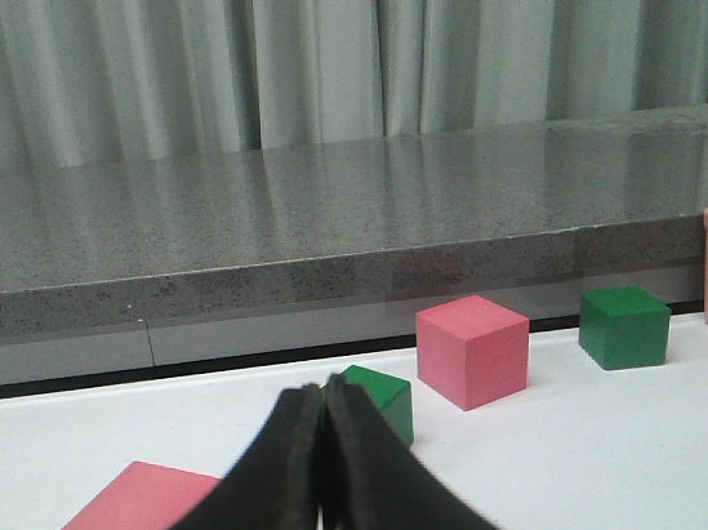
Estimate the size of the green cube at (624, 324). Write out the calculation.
True size ≈ 6.6 cm
Endpoints: (624, 288), (624, 368)
Apparent size = 368 - 288 = 80 px
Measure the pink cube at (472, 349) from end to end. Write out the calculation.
True size ≈ 9.1 cm
Endpoints: (472, 295), (472, 408)
Apparent size = 408 - 295 = 113 px
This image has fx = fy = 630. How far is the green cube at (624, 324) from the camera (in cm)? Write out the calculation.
Depth = focal length * true size / apparent size = 630 * 6.6 / 80 = 52.0 cm
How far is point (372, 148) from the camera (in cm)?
104.1
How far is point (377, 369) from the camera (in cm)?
54.0
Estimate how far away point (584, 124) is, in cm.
107.4
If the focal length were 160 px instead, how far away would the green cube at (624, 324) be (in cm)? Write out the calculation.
Depth = focal length * true size / apparent size = 160 * 6.6 / 80 = 13.2 cm
